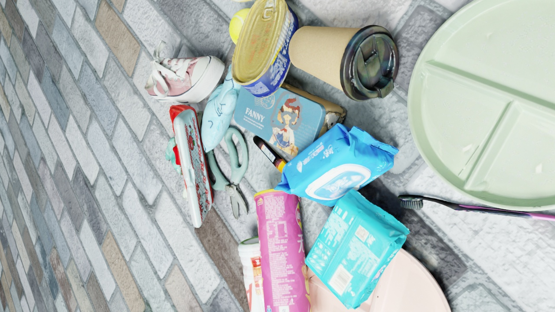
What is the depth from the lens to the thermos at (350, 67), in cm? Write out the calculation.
Opposite edges: (289, 58), (399, 58)
Real size across the view ≈ 14.4 cm
Apparent size = 399 - 289 = 110 px
Focal length ≈ 400 px
Depth = focal length * real size / apparent size = 400 * 14.4 / 110 = 52.4 cm
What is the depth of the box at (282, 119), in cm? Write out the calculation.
Opposite edges: (239, 91), (330, 129)
Real size across the view ≈ 14.9 cm
Apparent size = sqrt((330 - 239)^2 + (129 - 91)^2) = 99 px
Depth = focal length * real size / apparent size = 400 * 14.9 / 99 = 60.2 cm
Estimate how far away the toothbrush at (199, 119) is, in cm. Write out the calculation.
Opposite edges: (199, 111), (185, 199)
Real size across the view ≈ 18.2 cm
Apparent size = sqrt((199 - 185)^2 + (199 - 111)^2) = 89 px
Depth = focal length * real size / apparent size = 400 * 18.2 / 89 = 81.8 cm
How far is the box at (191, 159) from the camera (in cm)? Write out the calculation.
Opposite edges: (177, 105), (202, 224)
Real size across the view ≈ 22.1 cm
Apparent size = sqrt((202 - 177)^2 + (224 - 105)^2) = 122 px
Depth = focal length * real size / apparent size = 400 * 22.1 / 122 = 72.5 cm
